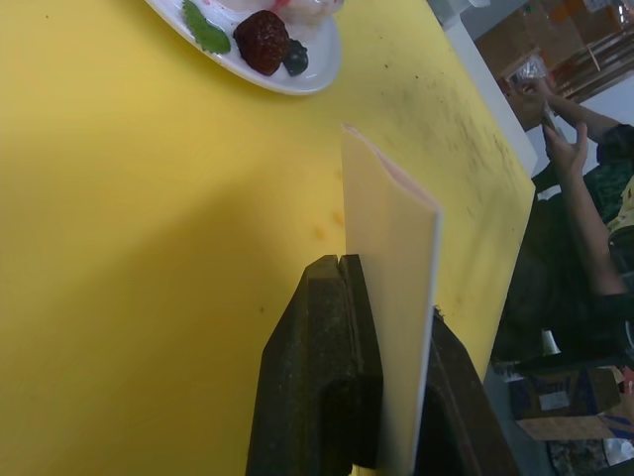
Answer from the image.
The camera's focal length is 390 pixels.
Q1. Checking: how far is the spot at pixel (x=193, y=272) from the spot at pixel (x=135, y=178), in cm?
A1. It's about 2.9 cm.

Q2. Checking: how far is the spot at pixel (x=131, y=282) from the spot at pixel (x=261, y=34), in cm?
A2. It's about 9.1 cm.

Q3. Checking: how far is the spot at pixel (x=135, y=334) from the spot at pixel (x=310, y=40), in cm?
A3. It's about 13.7 cm.

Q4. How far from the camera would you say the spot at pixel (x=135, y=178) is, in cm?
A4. The spot at pixel (x=135, y=178) sits about 10.2 cm away.

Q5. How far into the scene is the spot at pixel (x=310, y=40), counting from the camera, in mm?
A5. Looks like 165 mm.

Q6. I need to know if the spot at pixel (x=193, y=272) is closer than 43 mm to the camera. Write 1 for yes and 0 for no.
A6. 0

